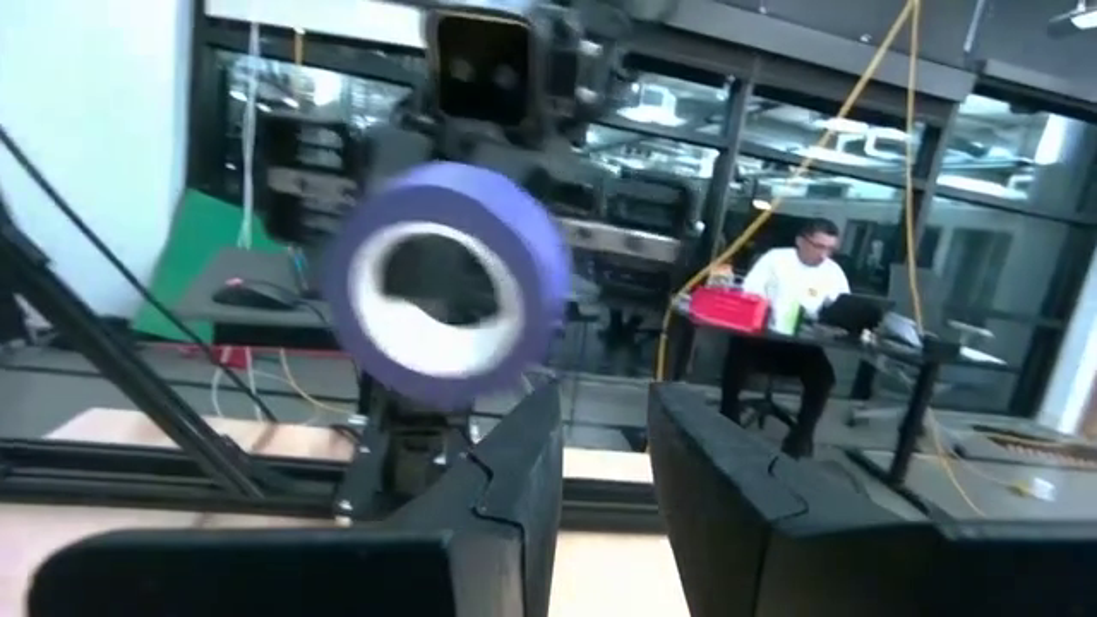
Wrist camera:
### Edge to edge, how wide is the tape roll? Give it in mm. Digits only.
64

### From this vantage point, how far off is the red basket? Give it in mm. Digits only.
2207

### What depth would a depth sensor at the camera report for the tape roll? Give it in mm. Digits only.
142

